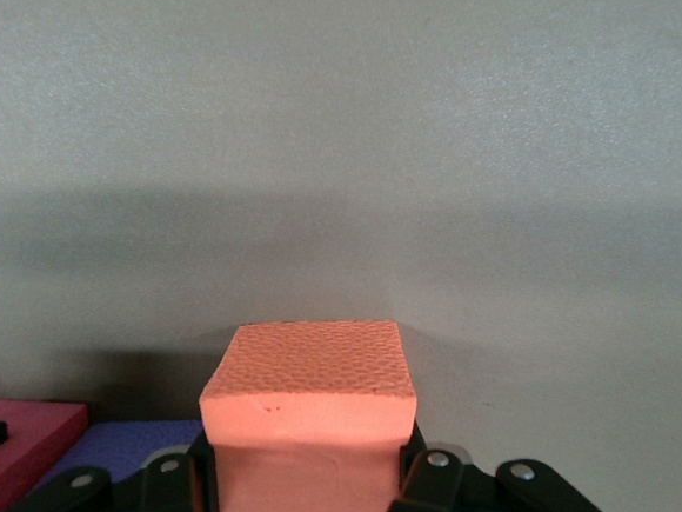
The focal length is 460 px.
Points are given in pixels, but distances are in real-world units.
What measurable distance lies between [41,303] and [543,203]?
0.646 feet

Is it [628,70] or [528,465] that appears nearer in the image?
[528,465]

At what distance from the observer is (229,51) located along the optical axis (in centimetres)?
15.9

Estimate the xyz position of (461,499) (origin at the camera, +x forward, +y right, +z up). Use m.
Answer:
(0.102, 0.027, -0.055)

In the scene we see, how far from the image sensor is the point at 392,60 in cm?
15.8

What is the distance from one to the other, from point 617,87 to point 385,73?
8.2 cm

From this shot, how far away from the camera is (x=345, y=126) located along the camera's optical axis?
163 millimetres

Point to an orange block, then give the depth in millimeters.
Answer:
[307,397], 122 millimeters

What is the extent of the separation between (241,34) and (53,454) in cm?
16.0

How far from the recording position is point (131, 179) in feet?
0.553

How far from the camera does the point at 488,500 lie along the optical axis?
10.5 cm

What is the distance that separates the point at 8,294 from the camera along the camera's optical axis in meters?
0.179

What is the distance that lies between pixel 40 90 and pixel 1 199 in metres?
0.044

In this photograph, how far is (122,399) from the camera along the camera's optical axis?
0.186 m

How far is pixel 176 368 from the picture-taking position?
0.599 feet

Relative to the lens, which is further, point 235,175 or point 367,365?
point 235,175

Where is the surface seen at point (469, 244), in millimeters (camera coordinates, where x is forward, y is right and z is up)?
(170, 48, 4)

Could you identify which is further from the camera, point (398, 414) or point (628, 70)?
point (628, 70)
